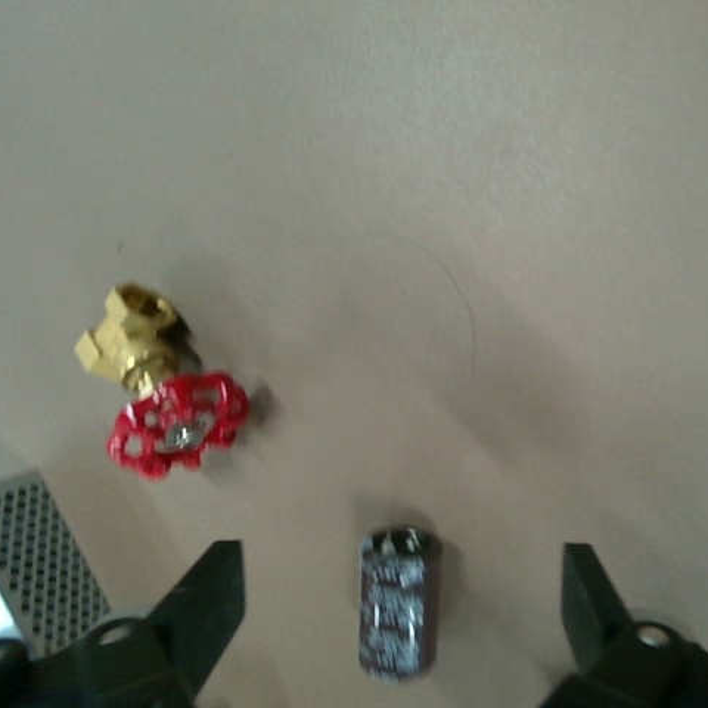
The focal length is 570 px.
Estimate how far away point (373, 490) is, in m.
0.224
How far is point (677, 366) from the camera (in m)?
0.188
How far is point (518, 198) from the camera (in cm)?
19.7
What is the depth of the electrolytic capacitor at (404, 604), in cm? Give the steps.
True size ≈ 2.7 cm
Opposite edges: (361, 603), (437, 605)
Size in pixels = sqrt((437 - 361)^2 + (605 - 603)^2) = 76 px
Distance from the camera = focal length * true size / size in pixels = 570 * 2.7 / 76 = 20.2 cm
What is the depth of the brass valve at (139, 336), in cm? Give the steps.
True size ≈ 3.9 cm
Opposite edges: (112, 379), (165, 298)
Size in pixels = sqrt((165 - 112)^2 + (379 - 298)^2) = 97 px
Distance from the camera = focal length * true size / size in pixels = 570 * 3.9 / 97 = 22.9 cm
